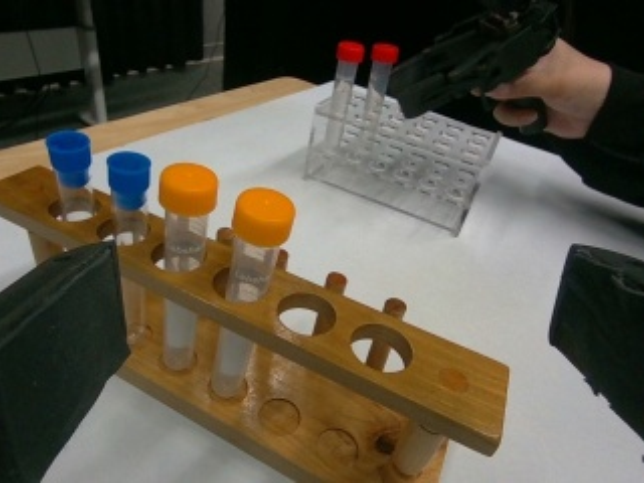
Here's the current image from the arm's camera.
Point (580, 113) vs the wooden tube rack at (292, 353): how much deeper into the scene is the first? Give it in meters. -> 0.239
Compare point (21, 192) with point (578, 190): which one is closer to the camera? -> point (21, 192)
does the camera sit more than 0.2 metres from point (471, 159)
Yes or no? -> Yes.
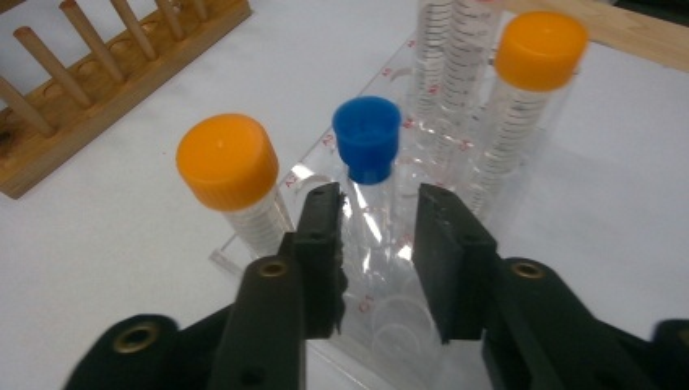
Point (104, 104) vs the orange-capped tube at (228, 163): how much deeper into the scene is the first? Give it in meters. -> 0.176
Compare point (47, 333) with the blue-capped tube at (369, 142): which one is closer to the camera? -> blue-capped tube at (369, 142)
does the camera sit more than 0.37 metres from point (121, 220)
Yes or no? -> No.
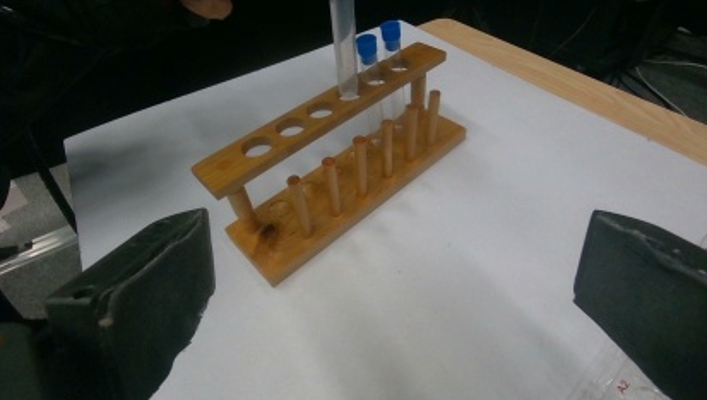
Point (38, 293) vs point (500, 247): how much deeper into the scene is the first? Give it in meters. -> 0.783
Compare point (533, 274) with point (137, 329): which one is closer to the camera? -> point (137, 329)
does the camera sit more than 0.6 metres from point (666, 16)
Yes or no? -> Yes.
